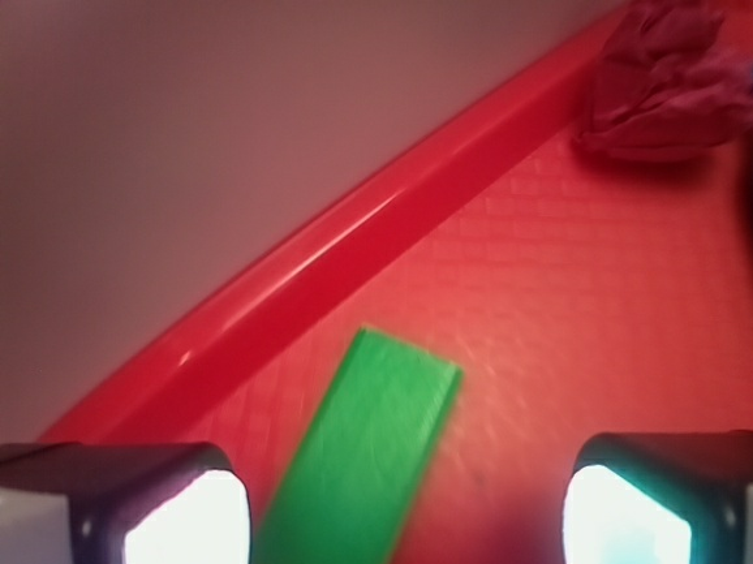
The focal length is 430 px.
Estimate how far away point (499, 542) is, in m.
0.11
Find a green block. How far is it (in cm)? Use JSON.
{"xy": [334, 521], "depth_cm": 9.8}
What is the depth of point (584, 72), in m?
0.14
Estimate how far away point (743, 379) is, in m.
0.12
